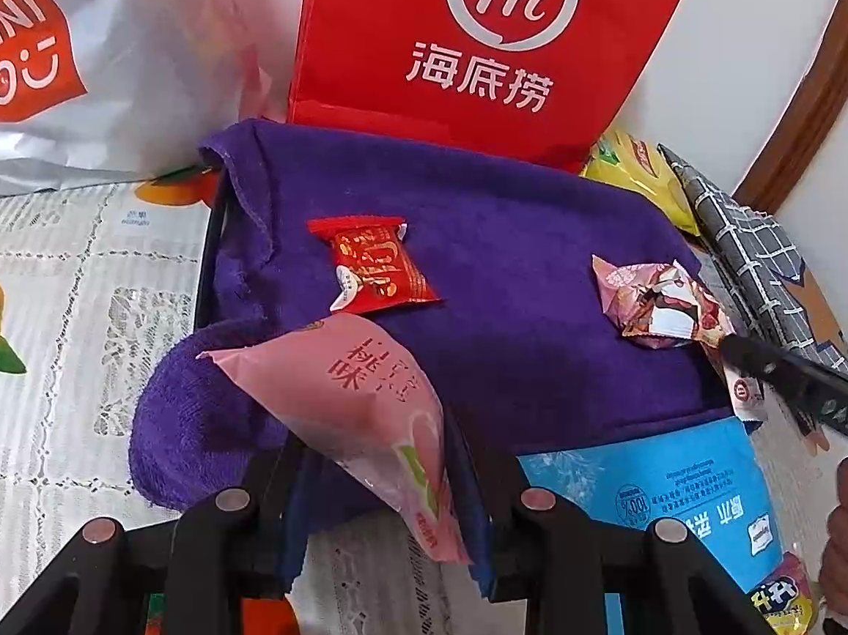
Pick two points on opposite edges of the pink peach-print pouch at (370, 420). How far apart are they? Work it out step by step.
Physical size ≈ 2.9 cm
Edges: (334, 462), (419, 366)
Apparent size = √((419 - 334)² + (462 - 366)²) = 128 px
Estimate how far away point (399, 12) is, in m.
0.217
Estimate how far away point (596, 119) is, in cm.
27.9
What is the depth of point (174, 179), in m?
0.254
